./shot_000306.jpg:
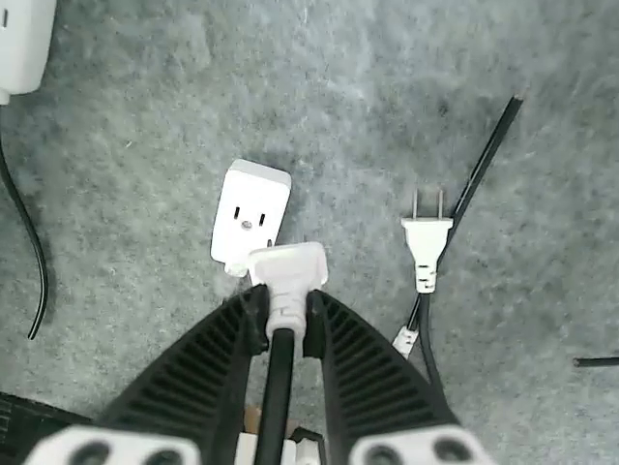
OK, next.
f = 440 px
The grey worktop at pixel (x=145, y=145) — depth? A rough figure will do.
213mm

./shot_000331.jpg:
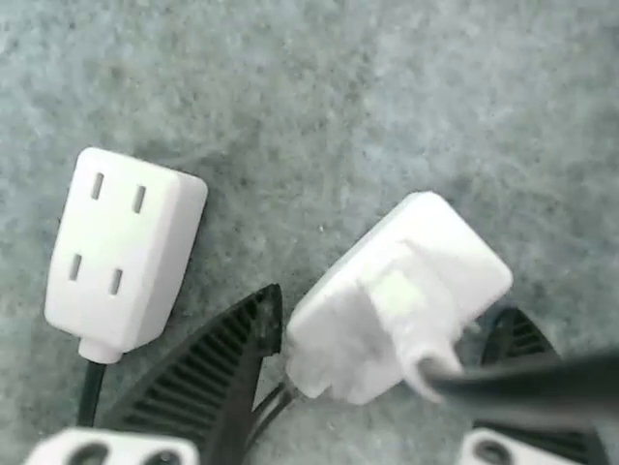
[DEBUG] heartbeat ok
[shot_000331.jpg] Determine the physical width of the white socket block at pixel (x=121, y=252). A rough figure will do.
34mm

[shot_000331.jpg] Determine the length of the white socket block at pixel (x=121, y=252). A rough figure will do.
57mm

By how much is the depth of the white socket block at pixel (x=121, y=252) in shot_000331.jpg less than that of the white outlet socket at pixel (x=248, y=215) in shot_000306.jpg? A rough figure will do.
94mm

